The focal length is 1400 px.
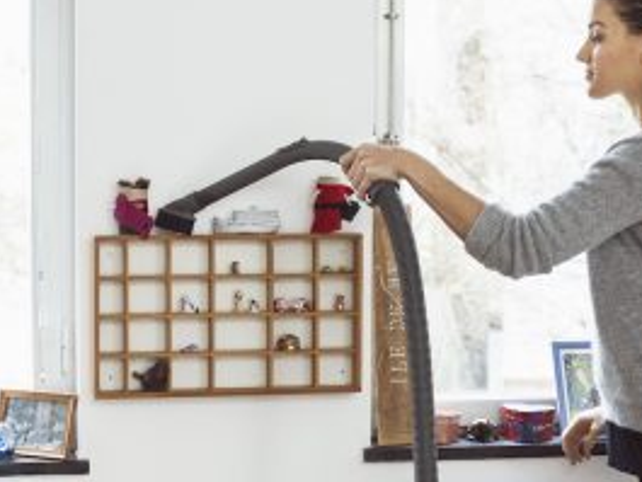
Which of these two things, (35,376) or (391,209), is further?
(35,376)

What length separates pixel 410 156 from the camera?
2.04 metres

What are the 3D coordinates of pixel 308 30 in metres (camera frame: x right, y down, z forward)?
(-0.02, -0.37, 2.50)

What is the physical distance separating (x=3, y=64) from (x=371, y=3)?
672mm

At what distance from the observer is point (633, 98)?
218 centimetres

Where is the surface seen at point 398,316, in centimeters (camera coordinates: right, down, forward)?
(14, 14, 257)

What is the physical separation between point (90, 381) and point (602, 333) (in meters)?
0.88

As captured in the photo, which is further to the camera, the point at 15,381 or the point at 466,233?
the point at 15,381

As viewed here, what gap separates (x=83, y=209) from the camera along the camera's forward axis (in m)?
2.44

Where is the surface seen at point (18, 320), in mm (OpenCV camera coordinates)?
(-553, 146, 2551)

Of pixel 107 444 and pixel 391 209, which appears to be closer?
pixel 391 209

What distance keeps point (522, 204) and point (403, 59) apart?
1.21 feet

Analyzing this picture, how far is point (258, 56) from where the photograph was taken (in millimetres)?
2481

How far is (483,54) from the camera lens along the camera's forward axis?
107 inches

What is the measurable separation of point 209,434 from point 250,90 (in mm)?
616

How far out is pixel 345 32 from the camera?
251 centimetres

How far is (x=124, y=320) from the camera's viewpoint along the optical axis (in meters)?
2.44

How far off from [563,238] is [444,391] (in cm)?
81

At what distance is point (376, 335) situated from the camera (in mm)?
2569

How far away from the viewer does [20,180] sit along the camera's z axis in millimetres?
2540

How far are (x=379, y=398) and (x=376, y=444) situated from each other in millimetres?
86
